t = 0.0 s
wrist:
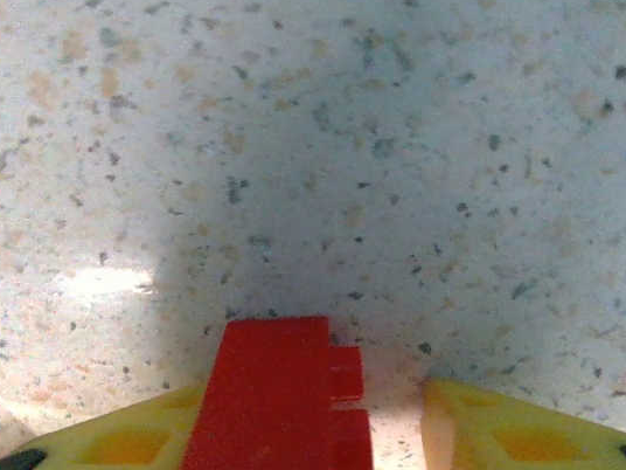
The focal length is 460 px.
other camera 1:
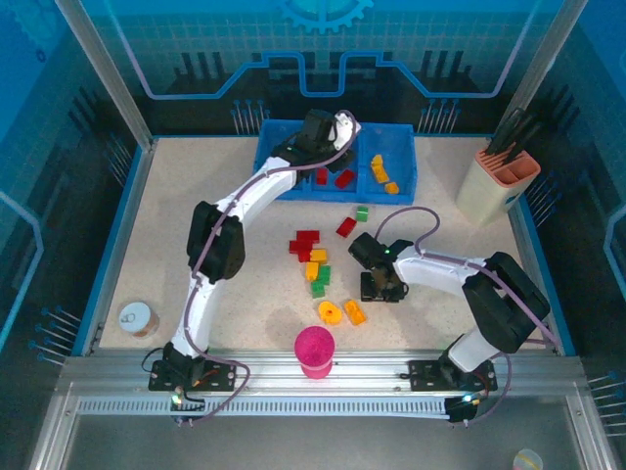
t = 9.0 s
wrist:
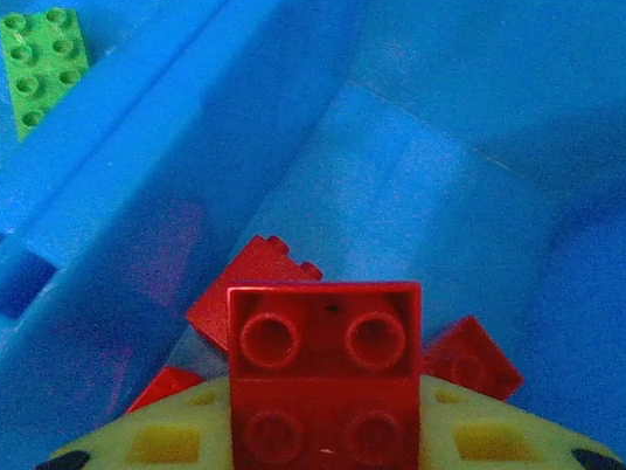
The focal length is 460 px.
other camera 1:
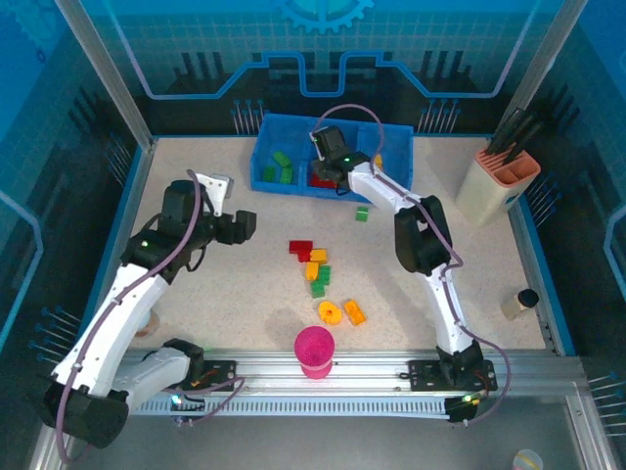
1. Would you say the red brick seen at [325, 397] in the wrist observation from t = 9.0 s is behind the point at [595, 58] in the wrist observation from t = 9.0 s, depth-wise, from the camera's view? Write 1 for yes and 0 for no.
0
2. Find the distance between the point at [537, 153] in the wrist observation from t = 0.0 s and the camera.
73 mm.
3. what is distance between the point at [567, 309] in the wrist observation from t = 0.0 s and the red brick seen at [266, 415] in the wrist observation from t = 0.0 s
My estimate is 58 mm.
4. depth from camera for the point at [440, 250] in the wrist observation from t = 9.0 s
It's 206 mm away.
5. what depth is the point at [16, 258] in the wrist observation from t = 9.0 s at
Looks like 75 mm.
